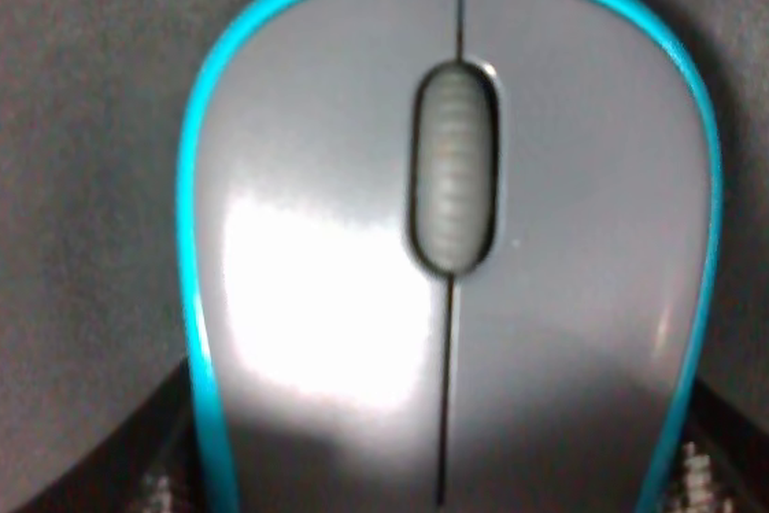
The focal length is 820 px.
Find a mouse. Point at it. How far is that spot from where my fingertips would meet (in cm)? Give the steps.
Where the fingertips would meet: at (417, 411), depth ≈ 12.0 cm
Mouse: at (450, 194), depth ≈ 8.9 cm
Ahead = object depth - fingertip depth = 8.9 - 12.0 = -3.1 cm
Right of the fingertips ≈ 0.2 cm
Down from the fingertips ≈ -3.1 cm
Straight-line distance = sqrt(ahead^2 + right^2 + down^2) = sqrt((-3.1)^2 + 0.2^2 + (-3.1)^2) = 4.4 cm
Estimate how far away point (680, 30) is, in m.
0.109
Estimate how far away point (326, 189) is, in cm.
9.1
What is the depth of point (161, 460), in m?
0.088
